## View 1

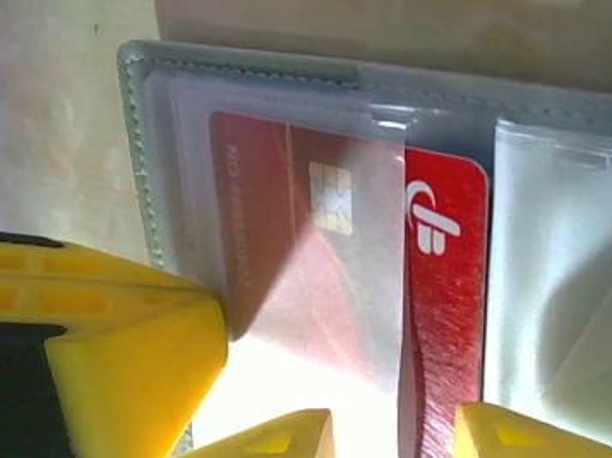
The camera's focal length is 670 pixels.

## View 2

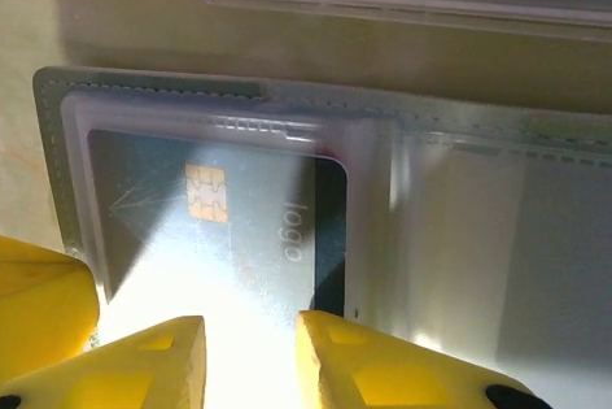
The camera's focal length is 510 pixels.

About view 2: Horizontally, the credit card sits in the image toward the left.
